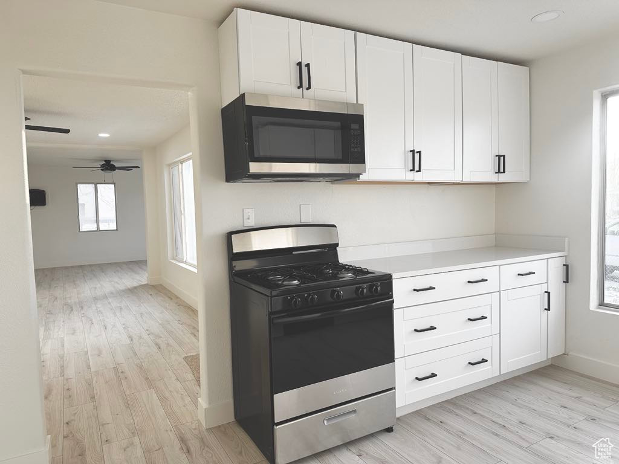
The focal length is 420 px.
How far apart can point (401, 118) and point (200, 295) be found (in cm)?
174

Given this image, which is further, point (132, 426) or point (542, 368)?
point (542, 368)

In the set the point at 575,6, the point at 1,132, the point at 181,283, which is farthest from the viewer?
the point at 181,283

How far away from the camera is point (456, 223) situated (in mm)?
3627

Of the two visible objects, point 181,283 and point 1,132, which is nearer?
point 1,132

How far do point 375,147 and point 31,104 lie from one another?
12.1ft

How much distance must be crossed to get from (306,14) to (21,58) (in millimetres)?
1540

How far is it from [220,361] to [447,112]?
2316mm

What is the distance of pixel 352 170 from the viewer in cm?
254

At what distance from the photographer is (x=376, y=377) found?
2.40 metres

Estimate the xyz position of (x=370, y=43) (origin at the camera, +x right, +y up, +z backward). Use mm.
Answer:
(388, 1207, -2713)

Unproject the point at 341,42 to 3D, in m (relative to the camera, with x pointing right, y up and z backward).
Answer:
(0.20, 1.16, -2.60)

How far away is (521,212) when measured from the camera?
3668 mm

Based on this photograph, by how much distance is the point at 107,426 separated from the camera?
2.68m

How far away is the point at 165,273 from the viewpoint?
290 inches

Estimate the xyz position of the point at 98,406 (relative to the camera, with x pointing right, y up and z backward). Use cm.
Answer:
(-148, -122, -297)

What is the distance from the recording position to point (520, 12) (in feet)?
8.45

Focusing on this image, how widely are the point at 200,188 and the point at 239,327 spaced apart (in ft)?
2.83

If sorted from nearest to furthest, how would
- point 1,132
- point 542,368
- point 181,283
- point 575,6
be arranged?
point 1,132 → point 575,6 → point 542,368 → point 181,283

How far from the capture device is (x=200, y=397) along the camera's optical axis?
2.70 metres

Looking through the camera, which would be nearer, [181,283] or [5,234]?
[5,234]

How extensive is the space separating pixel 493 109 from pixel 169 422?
3251mm

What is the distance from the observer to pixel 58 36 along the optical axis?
2197mm
